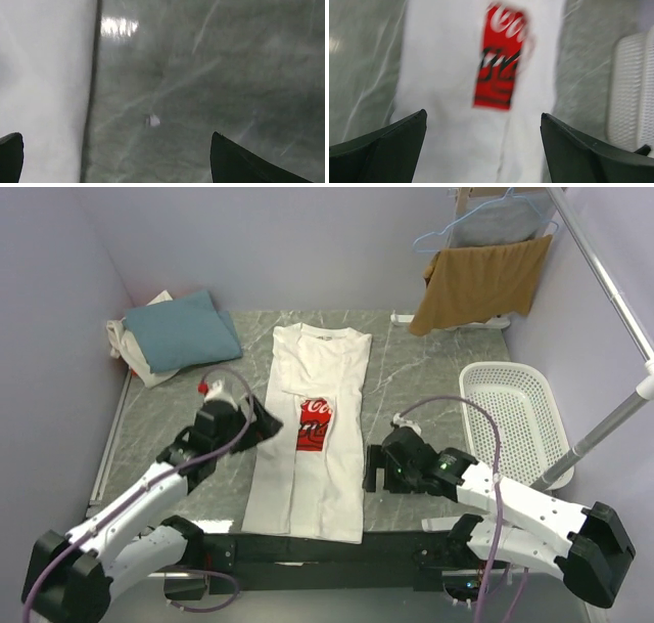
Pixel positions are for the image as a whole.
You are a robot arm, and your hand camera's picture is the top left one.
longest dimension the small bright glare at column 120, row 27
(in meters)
0.021 meters.
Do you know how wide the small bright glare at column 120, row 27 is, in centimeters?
1.1 centimeters.
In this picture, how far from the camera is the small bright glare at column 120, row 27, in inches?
7.2 inches.
